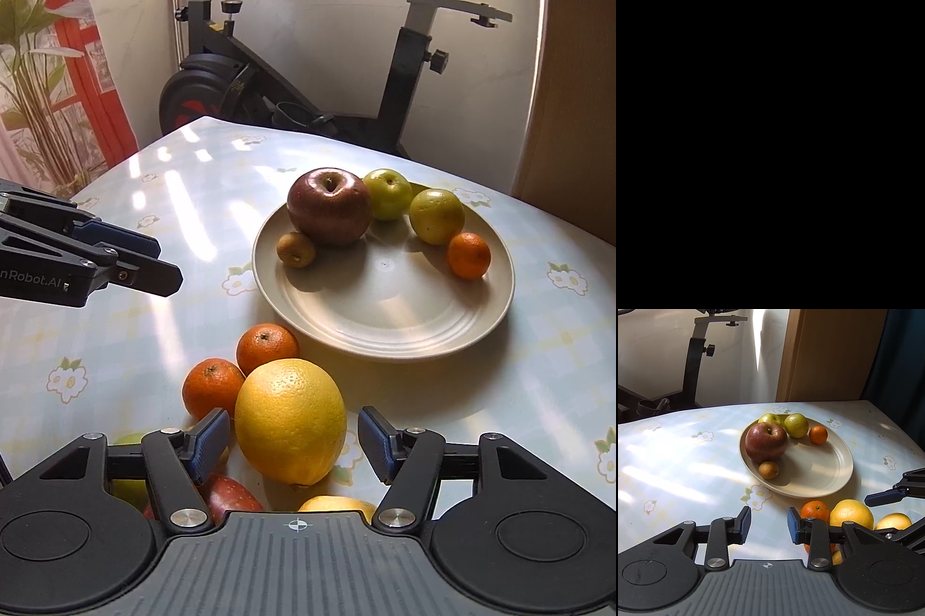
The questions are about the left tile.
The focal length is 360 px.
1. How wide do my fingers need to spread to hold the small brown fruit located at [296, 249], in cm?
2.7 cm
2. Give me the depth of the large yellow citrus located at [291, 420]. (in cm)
15.3 cm
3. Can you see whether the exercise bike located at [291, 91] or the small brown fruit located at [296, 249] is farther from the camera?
the exercise bike
